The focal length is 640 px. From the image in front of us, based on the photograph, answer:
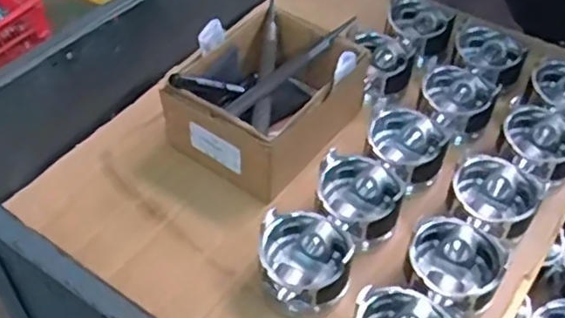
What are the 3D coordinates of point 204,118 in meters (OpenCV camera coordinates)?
(-0.082, -0.043, 0.669)

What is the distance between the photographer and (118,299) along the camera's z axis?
46.5 centimetres

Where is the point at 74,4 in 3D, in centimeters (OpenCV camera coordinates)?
(-61.2, -45.4, 186.9)

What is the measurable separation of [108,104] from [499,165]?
455 millimetres

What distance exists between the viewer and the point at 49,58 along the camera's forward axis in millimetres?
666

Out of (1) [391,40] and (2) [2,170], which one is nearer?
(2) [2,170]

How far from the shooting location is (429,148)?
72.3 centimetres

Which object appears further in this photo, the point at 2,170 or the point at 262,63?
the point at 262,63

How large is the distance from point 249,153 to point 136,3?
229 mm

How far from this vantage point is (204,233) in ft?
2.187

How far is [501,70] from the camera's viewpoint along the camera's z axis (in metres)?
0.798

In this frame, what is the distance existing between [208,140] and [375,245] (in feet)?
0.690

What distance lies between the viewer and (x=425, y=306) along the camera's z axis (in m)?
0.557

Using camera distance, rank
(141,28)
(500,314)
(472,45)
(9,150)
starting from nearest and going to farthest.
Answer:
(500,314) → (9,150) → (141,28) → (472,45)

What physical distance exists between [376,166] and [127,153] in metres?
0.282

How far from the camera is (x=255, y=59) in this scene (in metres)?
0.773

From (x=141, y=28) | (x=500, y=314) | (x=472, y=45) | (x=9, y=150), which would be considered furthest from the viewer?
(x=472, y=45)

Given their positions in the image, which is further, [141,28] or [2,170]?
[141,28]

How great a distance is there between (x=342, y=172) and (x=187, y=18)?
1.028 ft

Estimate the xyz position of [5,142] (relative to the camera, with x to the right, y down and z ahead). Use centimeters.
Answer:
(-29.3, -1.8, 67.2)

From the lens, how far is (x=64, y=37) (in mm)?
687

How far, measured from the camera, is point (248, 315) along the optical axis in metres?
0.611

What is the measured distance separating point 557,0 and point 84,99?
0.682 meters
